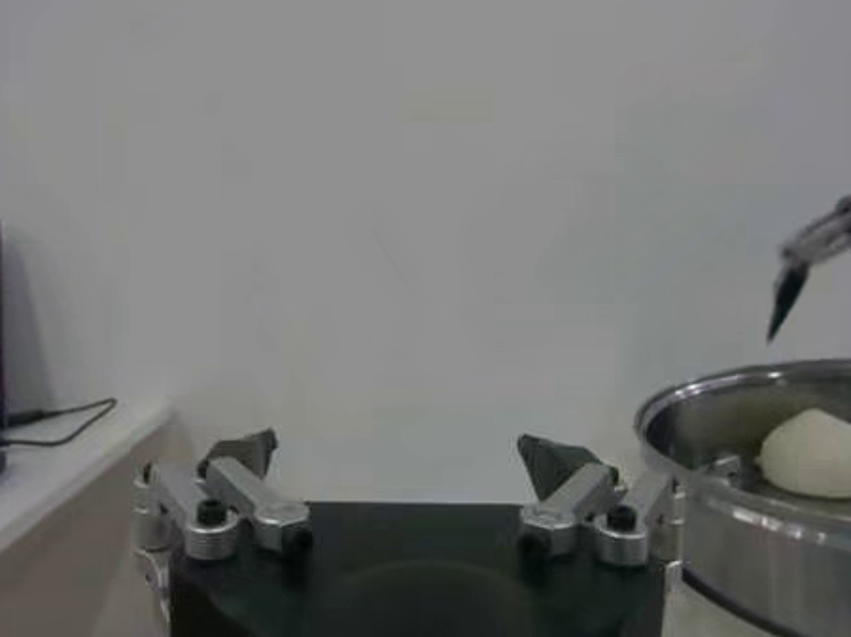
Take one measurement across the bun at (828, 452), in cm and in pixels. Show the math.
True size ≈ 6.5 cm
Opposite edges: (814, 496), (840, 417)
Size in pixels = √((840 - 814)² + (496 - 417)²) = 83 px
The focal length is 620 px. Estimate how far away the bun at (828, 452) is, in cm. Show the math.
Distance = focal length × true size / size in pixels = 620 × 6.5 / 83 = 48.6 cm
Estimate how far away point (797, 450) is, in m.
0.47
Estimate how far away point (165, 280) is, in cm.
74.5
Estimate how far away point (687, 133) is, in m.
0.66
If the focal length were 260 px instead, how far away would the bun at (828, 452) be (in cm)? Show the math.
Distance = focal length × true size / size in pixels = 260 × 6.5 / 83 = 20.4 cm
